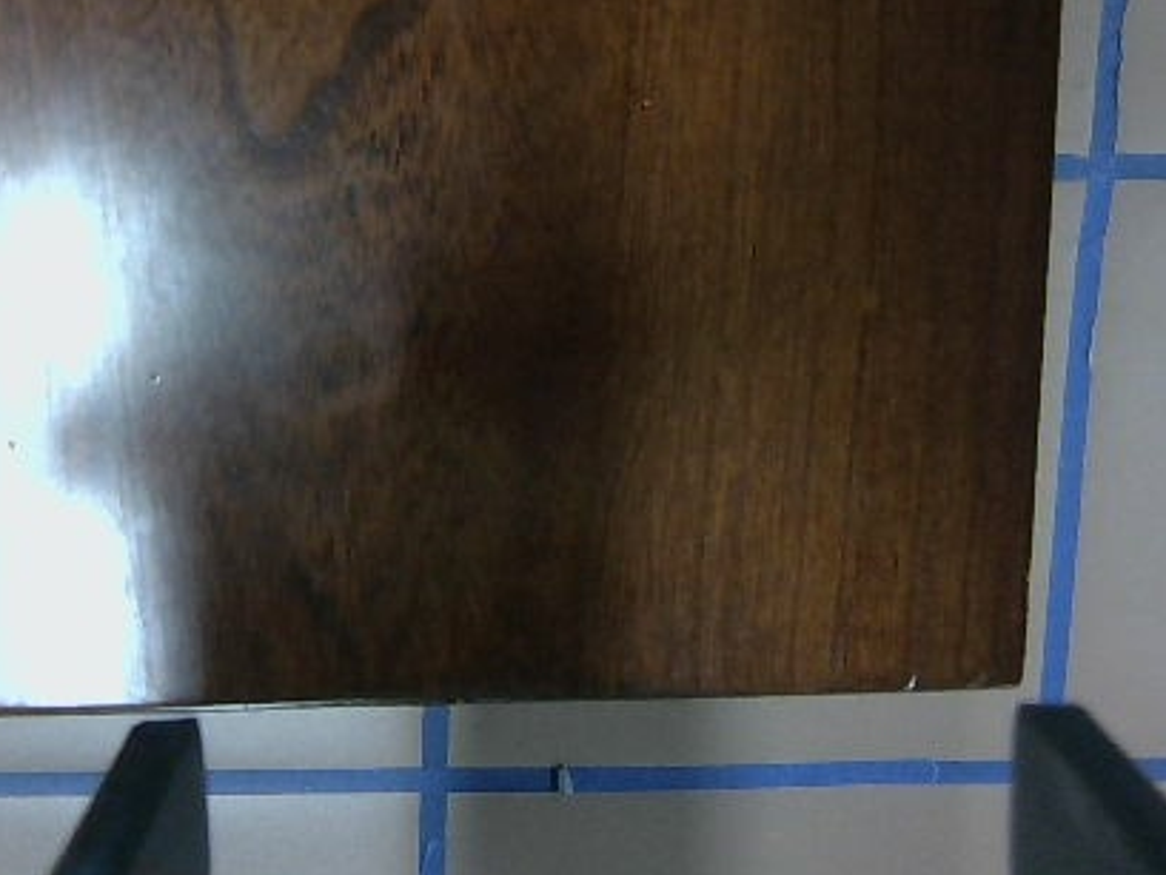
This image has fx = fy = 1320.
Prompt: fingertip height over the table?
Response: I'd estimate 32.8cm.

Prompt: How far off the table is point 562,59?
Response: Its height is 20.3cm.

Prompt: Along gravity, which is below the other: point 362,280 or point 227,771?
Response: It's point 227,771.

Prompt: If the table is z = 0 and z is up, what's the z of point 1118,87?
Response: Its height is 0.0cm.

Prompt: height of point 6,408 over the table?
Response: Its height is 20.6cm.

